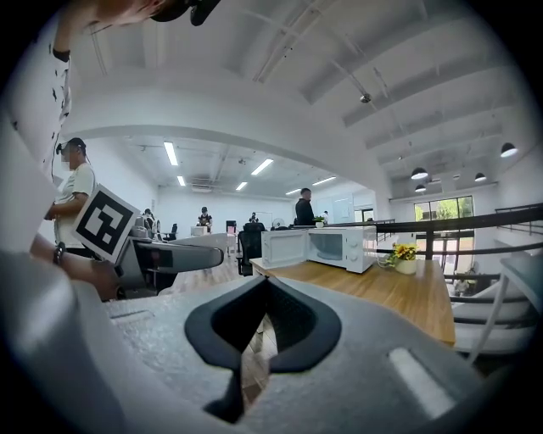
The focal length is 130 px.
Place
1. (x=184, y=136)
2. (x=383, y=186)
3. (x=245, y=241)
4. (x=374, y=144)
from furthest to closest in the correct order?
(x=383, y=186) > (x=374, y=144) > (x=245, y=241) > (x=184, y=136)

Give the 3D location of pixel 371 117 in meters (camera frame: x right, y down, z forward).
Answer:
(2.622, -2.545, 2.309)

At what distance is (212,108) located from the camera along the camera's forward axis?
1.274 meters

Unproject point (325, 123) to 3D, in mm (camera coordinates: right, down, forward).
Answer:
(1257, -2094, 2410)

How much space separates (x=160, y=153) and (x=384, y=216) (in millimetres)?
8401

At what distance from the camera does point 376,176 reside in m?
3.781

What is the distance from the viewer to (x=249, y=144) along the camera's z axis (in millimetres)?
1635

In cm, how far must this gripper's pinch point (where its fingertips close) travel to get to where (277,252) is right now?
77.1

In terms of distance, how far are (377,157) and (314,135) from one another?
368.9 centimetres

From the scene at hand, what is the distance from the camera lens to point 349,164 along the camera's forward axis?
9.008 feet

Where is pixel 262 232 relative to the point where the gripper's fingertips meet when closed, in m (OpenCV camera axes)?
(-0.041, 0.060, 0.726)

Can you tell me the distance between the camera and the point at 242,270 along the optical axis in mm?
1588

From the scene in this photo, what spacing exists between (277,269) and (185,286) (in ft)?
6.534

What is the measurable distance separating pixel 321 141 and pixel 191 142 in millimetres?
3369

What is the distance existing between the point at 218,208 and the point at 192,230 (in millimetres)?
2320

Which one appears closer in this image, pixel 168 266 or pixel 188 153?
pixel 168 266

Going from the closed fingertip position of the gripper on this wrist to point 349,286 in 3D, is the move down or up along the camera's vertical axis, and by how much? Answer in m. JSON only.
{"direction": "down", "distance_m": 0.271}

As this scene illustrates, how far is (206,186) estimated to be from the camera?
551.8 centimetres

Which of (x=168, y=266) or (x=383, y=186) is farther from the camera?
(x=383, y=186)

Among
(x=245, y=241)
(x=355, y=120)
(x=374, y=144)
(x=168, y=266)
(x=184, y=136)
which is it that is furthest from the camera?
(x=374, y=144)

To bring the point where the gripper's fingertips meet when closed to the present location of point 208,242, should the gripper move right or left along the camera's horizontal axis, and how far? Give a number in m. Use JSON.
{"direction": "left", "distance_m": 0.074}

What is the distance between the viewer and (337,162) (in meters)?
2.453

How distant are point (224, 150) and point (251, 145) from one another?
97.94 inches

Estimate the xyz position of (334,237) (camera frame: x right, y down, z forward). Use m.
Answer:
(0.448, 0.155, 0.824)

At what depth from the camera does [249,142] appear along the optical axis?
1.597m

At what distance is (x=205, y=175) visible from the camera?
5.206 metres

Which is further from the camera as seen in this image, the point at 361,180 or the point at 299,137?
the point at 361,180
